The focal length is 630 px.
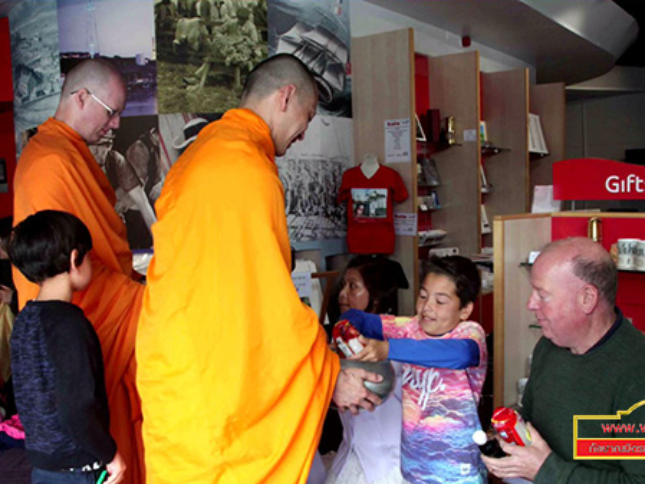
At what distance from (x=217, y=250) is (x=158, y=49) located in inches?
132

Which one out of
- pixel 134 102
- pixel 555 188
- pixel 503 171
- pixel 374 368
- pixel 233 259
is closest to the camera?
pixel 233 259

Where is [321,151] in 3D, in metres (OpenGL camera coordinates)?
(-0.01, 0.75, -5.16)

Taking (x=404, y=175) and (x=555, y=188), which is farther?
(x=404, y=175)

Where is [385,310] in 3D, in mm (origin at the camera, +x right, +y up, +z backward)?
(350, -381, -3457)

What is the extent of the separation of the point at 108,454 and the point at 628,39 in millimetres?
9373

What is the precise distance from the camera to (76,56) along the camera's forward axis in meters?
4.58

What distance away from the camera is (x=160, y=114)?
4520 mm

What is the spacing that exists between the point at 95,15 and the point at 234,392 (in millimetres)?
3844

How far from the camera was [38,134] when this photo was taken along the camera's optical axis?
7.76 ft

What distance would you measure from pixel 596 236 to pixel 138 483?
2.21m

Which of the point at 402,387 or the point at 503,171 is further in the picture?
the point at 503,171

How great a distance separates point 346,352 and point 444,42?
18.5 ft

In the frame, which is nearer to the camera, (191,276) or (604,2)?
(191,276)

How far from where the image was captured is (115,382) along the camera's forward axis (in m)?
2.28

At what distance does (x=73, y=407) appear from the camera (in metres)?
1.87

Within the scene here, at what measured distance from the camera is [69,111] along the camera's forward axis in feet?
7.91

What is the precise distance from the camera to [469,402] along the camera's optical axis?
213 cm

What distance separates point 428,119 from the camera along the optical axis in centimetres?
606

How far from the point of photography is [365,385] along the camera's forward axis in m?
1.83

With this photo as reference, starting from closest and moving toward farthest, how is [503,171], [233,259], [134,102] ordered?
[233,259] < [134,102] < [503,171]

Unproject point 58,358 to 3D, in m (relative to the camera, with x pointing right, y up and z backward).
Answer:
(-0.79, -0.35, -1.90)

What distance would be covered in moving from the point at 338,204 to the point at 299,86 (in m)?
3.53
